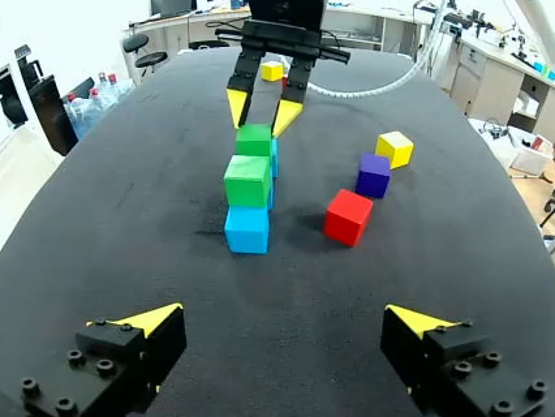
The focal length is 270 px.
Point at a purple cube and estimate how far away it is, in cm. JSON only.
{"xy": [375, 167], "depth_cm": 25.0}
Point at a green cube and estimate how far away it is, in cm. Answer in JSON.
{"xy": [248, 177], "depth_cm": 19.7}
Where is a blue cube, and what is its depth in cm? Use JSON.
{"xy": [248, 223], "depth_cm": 20.5}
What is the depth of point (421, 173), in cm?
29.3
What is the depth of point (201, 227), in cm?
24.2
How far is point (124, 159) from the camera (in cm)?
32.0
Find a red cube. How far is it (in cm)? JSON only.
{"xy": [349, 210], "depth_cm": 21.4}
